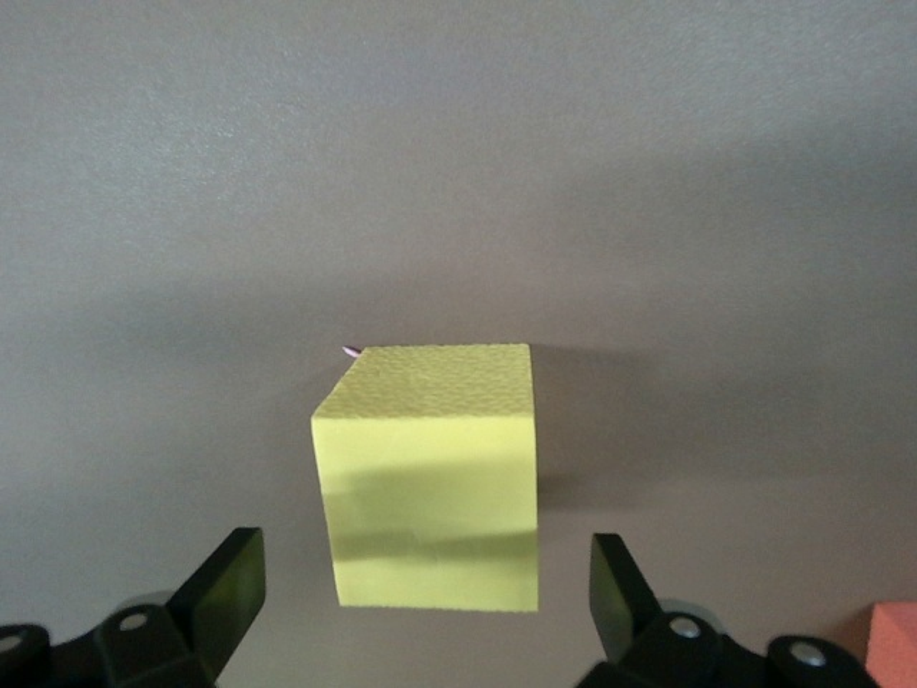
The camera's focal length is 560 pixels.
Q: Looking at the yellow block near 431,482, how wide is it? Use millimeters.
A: 58mm.
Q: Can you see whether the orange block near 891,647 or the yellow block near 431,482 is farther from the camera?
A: The orange block.
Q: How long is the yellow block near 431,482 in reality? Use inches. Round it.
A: 3in.
